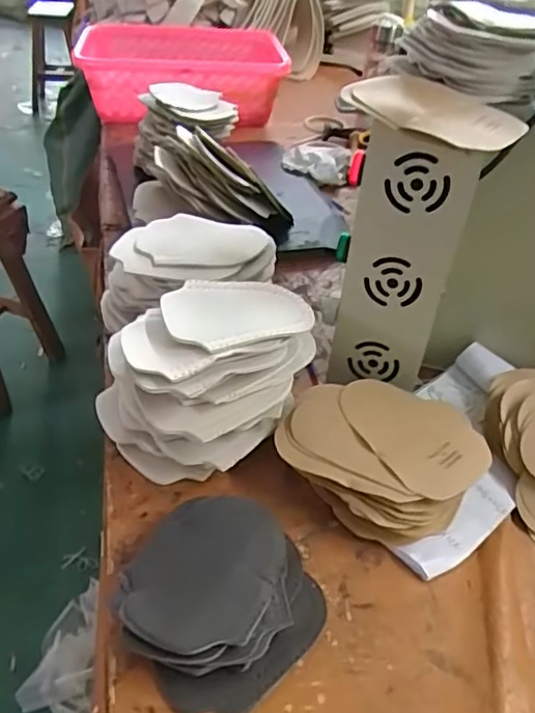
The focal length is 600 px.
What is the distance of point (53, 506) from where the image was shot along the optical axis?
129.4cm

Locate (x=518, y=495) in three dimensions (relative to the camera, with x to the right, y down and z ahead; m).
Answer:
(0.212, 0.117, 0.507)

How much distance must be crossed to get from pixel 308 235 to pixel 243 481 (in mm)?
433

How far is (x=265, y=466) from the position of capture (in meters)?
0.526

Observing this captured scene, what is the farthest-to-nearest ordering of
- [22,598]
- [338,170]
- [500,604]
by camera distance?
1. [22,598]
2. [338,170]
3. [500,604]

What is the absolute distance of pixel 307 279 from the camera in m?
0.777

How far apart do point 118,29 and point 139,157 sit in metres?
0.535

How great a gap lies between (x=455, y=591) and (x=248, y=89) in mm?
948

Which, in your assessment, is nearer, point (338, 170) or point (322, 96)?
point (338, 170)

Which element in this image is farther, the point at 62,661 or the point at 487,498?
the point at 62,661

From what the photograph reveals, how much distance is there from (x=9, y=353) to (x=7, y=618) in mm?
692

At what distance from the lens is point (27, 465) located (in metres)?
1.352

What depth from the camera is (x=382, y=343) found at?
21.75 inches

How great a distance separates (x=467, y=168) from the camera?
1.439ft

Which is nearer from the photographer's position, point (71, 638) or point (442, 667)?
point (442, 667)

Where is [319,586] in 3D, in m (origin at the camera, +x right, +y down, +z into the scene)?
(0.039, 0.171, 0.447)

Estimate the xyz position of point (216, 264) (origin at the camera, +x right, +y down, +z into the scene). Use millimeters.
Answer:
(-52, -93, 596)

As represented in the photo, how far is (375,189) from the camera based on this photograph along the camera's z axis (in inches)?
18.73

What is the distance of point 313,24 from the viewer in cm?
146.7

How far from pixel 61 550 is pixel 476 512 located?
38.29 inches

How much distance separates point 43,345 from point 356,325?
1.255 metres

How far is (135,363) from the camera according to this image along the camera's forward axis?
466mm

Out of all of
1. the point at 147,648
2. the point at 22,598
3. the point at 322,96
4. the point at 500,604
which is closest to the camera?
the point at 147,648
